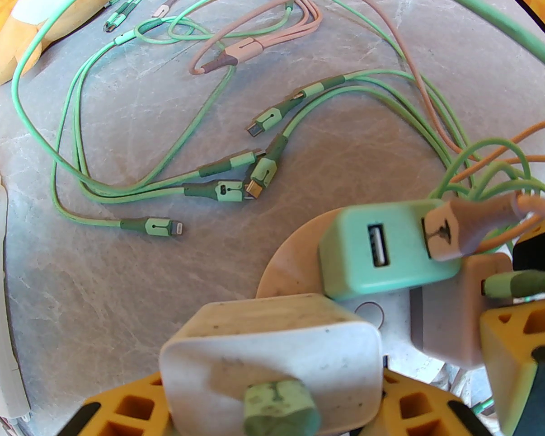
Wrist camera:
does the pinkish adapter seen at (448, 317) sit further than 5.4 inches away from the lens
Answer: no
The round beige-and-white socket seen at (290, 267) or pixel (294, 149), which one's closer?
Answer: the round beige-and-white socket seen at (290, 267)
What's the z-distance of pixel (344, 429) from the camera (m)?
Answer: about 0.060 metres
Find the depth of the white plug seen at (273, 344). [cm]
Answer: about 6.2 centimetres
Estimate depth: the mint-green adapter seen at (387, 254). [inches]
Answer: about 3.2 inches
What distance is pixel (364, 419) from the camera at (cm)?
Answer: about 6.0 centimetres
